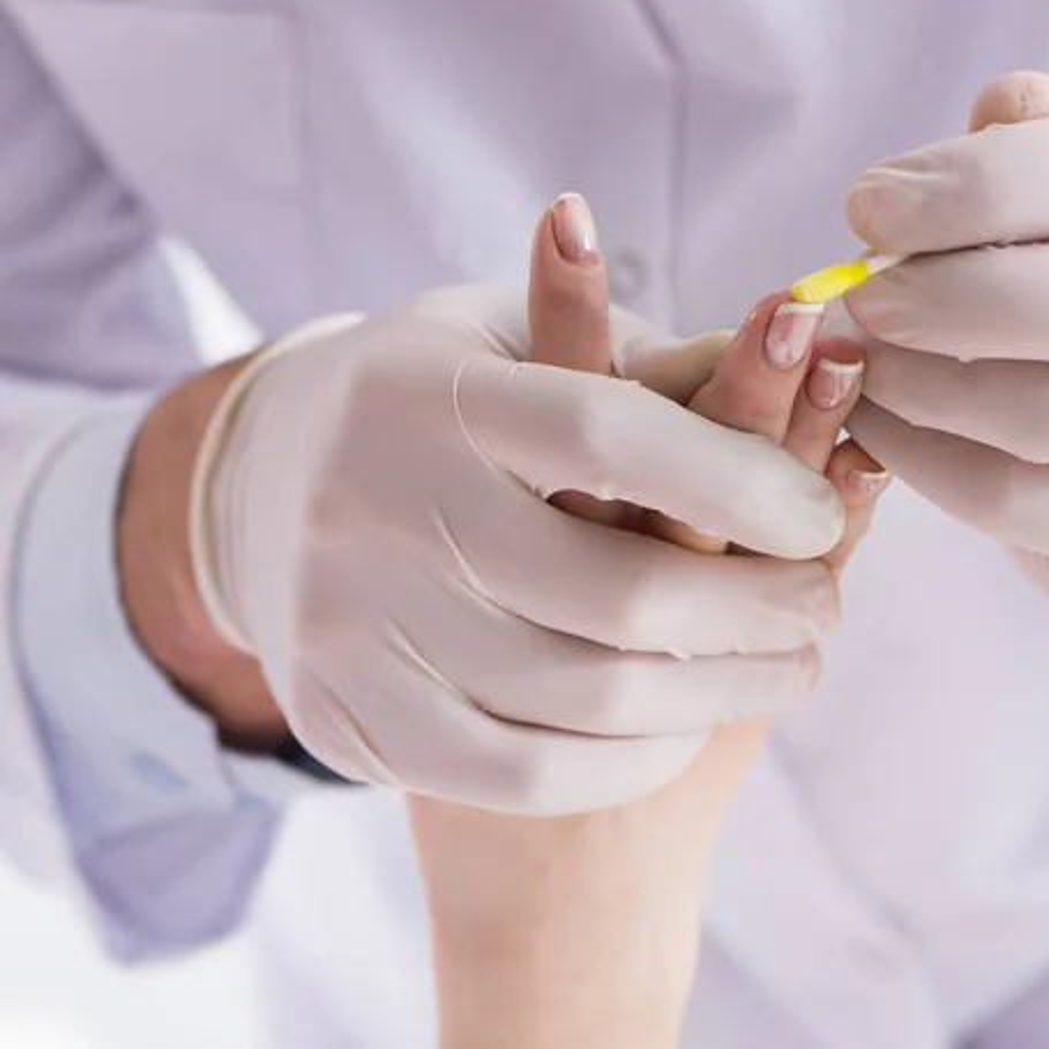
Query: Give me the depth of the white latex glove near (499, 575).
Result: I'd say 20.3 inches.
